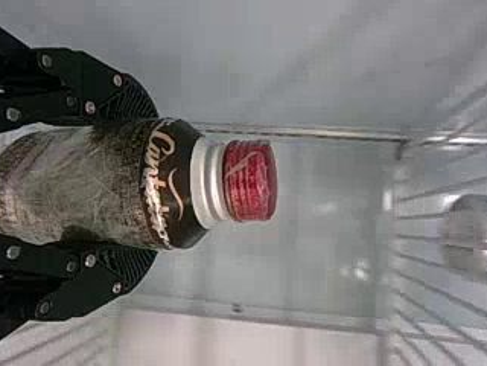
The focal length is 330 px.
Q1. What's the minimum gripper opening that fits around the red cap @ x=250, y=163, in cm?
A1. Approximately 2.0cm.

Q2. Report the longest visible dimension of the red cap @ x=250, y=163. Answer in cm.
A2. Approximately 3.1cm.

